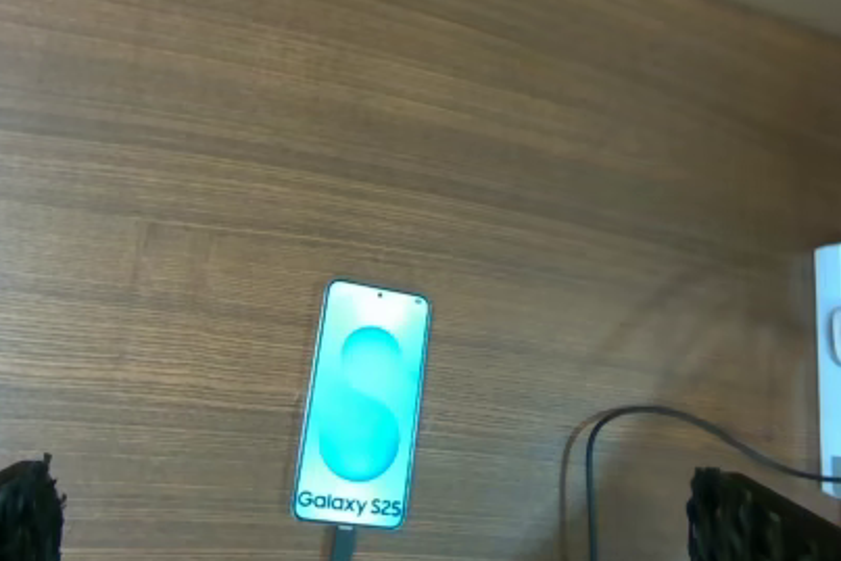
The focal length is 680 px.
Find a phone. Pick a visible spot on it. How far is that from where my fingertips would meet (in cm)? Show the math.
Where the fingertips would meet: at (380, 503), depth ≈ 9.5 cm
Phone: at (366, 391), depth ≈ 42.2 cm
Ahead = object depth − fingertip depth = 42.2 − 9.5 = 32.7 cm
Right of the fingertips ≈ -1.2 cm
Down from the fingertips ≈ 4.5 cm
Distance = √(ahead² + right² + down²) = √(32.7² + (-1.2)² + 4.5²) = 33.0 cm
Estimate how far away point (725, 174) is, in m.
0.563
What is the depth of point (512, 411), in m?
0.459
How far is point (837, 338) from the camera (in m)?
0.528
